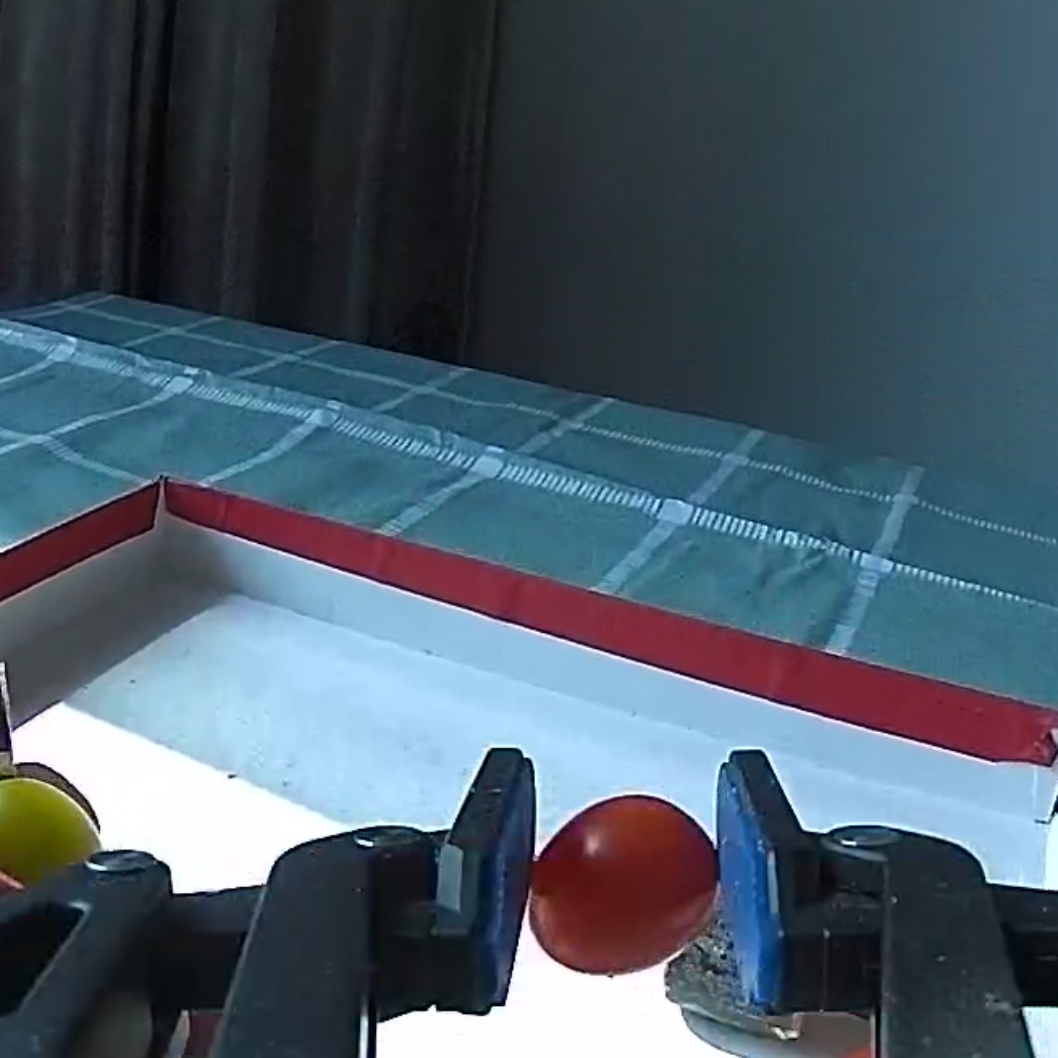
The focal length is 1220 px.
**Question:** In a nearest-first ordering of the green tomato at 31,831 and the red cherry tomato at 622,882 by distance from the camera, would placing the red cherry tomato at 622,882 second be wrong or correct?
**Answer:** Wrong

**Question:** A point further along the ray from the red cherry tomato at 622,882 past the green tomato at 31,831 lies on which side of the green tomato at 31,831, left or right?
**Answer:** Left

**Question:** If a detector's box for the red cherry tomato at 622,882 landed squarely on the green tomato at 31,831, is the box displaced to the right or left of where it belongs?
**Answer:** Left

